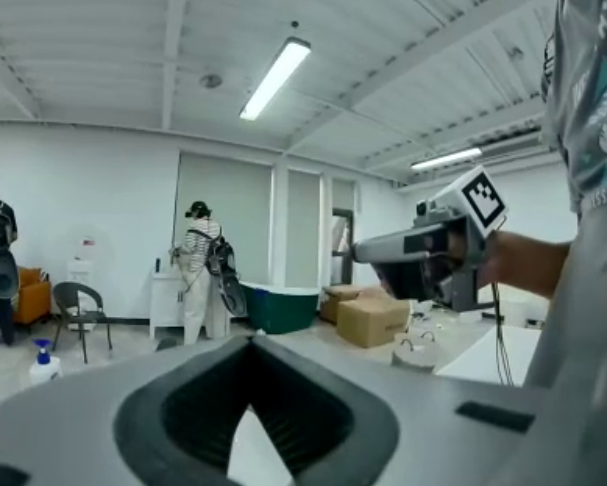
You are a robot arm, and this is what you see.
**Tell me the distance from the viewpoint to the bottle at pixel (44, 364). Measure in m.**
0.281 meters.

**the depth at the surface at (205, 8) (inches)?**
About 44.1 inches.

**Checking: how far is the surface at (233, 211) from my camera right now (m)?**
About 3.395 meters.

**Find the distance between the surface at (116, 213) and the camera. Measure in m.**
Depth: 2.377 meters.

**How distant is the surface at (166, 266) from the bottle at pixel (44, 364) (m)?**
2.787 meters or so.

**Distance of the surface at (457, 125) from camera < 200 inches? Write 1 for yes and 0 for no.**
1

